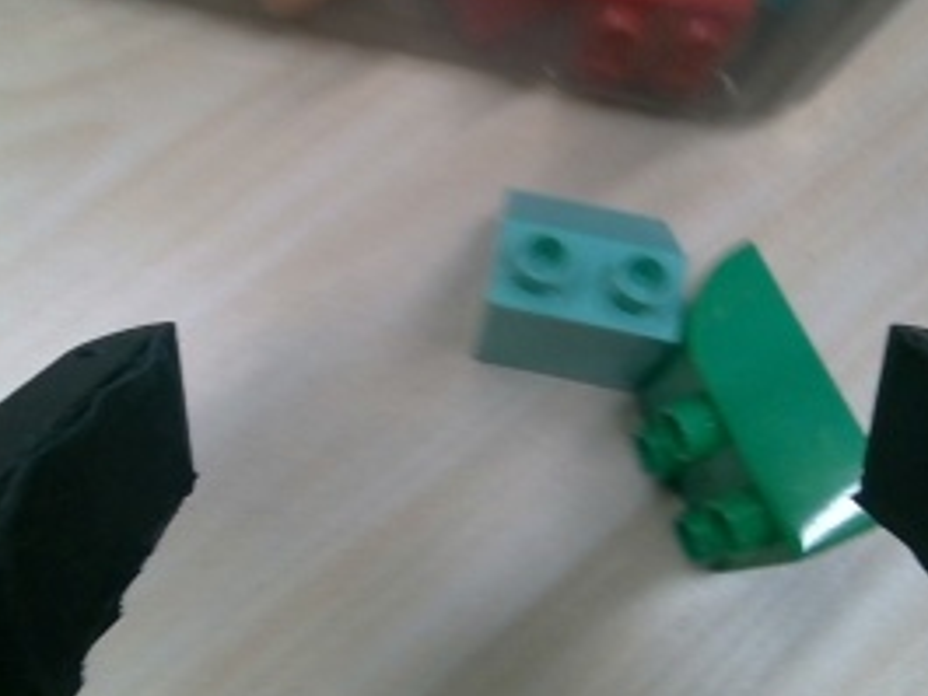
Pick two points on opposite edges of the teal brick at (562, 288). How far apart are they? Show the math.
Real span ≈ 3.2 cm
Endpoints: (490, 273), (682, 313)
Apparent span = √((682 − 490)² + (313 − 273)²) = 196 px
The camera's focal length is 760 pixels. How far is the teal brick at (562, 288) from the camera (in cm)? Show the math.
Distance from the camera = focal length × real span ÷ apparent span = 760 × 3.2 ÷ 196 = 12.4 cm
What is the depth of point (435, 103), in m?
0.171
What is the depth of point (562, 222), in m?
0.132
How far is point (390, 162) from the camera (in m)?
0.165
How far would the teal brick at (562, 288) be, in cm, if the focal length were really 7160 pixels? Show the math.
Distance from the camera = focal length × real span ÷ apparent span = 7160 × 3.2 ÷ 196 = 116.9 cm
